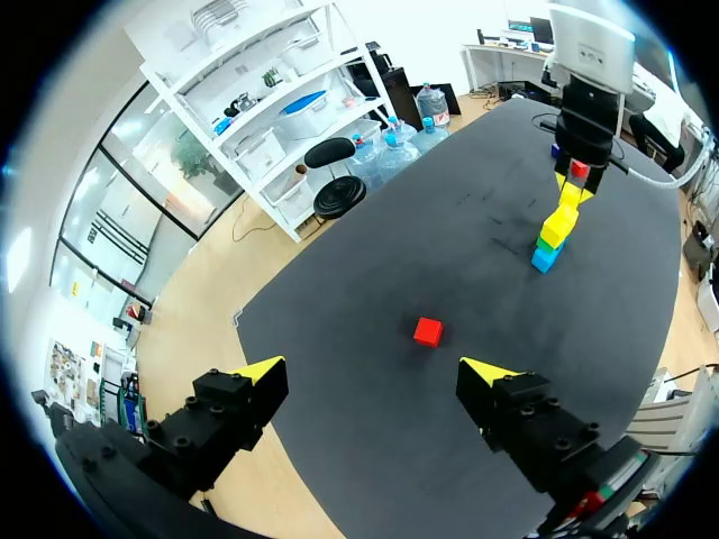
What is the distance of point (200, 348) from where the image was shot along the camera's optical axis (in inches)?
63.85

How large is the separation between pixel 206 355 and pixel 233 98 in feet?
6.686

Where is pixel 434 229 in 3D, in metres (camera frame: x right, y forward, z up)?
(0.115, 0.412, 0.081)

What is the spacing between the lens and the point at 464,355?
0.959 ft

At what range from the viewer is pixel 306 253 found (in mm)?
505

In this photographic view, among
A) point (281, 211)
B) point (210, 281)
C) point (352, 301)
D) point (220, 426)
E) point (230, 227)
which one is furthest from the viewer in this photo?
point (230, 227)

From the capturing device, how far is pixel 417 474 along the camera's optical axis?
0.748 feet

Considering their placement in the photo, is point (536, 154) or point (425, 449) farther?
point (536, 154)

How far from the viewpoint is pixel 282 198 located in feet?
4.769

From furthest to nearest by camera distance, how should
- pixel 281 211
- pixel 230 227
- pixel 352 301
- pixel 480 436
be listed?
pixel 230 227 > pixel 281 211 > pixel 352 301 > pixel 480 436

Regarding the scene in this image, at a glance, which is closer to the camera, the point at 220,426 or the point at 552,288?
the point at 220,426

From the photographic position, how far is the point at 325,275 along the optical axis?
45.3cm

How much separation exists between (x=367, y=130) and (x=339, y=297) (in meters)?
1.510

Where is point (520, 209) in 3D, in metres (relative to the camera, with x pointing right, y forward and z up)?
(0.278, 0.363, 0.121)

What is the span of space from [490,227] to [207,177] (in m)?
3.282

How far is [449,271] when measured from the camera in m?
0.362

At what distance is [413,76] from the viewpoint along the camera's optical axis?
1724 mm

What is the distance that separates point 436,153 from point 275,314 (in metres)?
0.532

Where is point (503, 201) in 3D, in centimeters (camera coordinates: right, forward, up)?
(25.4, 38.5, 13.9)

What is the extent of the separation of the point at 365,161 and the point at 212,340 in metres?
1.818

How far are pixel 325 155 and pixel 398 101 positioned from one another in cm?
97.5

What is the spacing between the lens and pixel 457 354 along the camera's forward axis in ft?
0.974

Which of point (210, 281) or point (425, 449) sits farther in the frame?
point (210, 281)
